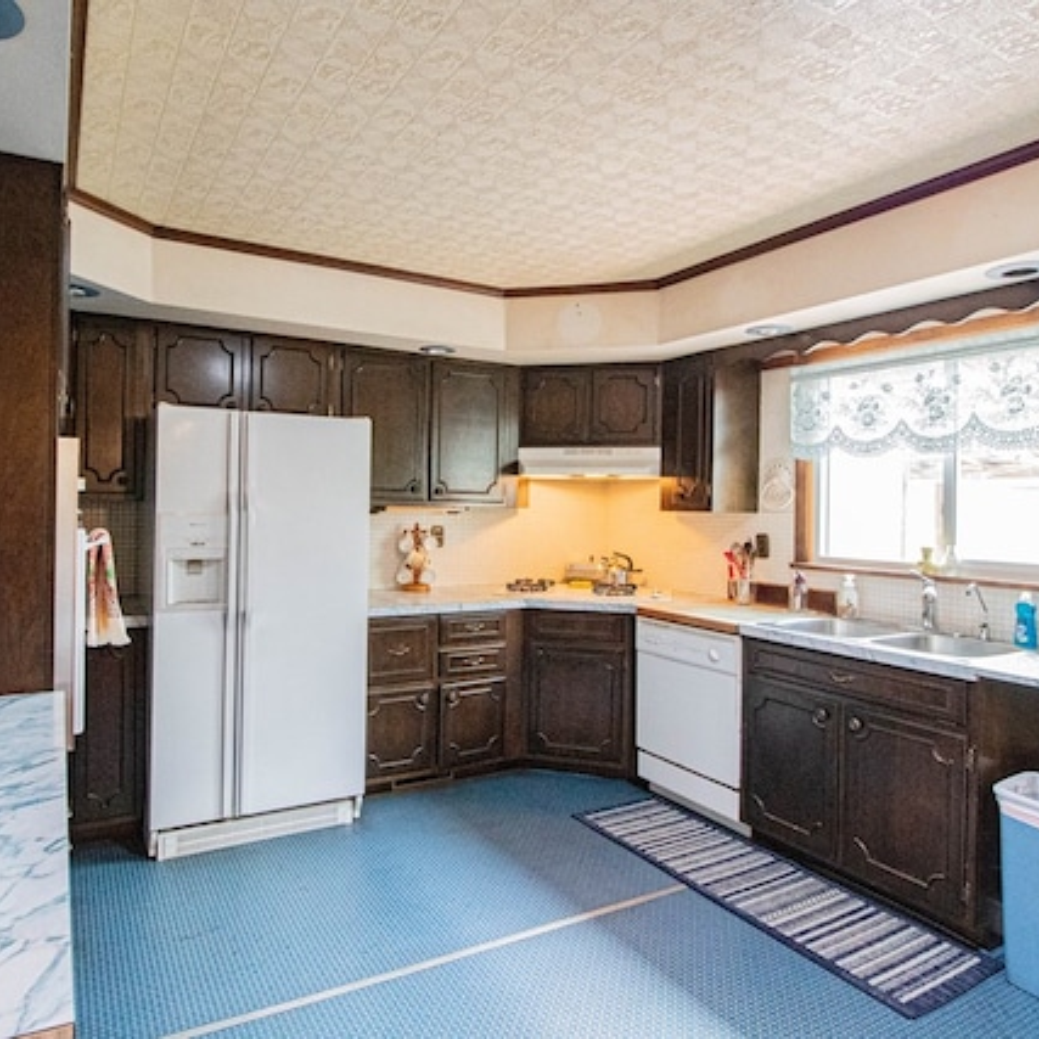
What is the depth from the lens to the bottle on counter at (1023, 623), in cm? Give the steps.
Opposite edges: (1025, 591), (1025, 648)
Physical size across the view ≈ 20.7 cm
Size in the image = 648 − 591 = 57 px
Focal length ≈ 780 px
Depth = focal length × physical size / size in the image = 780 × 20.7 / 57 = 283.3 cm
